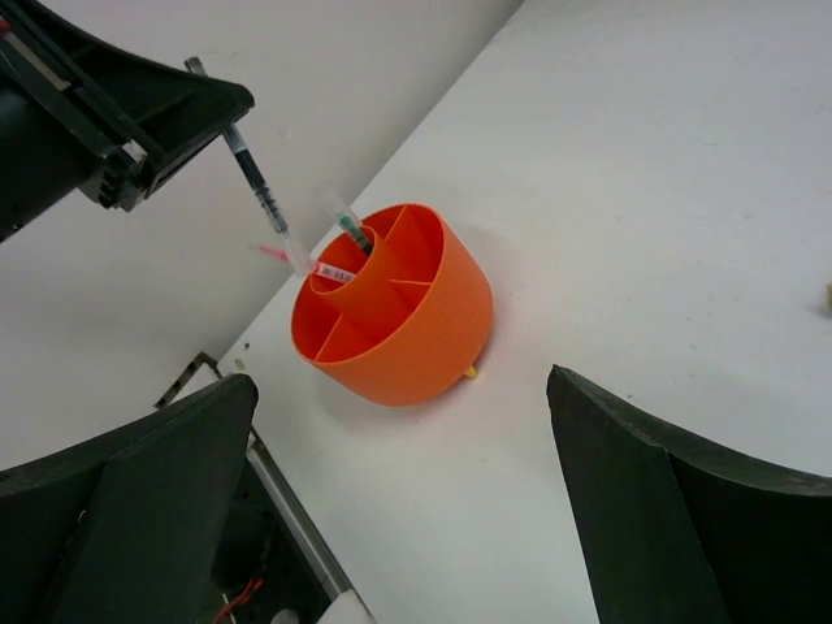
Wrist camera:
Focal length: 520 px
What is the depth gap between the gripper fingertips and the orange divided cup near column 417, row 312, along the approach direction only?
13.3 centimeters.
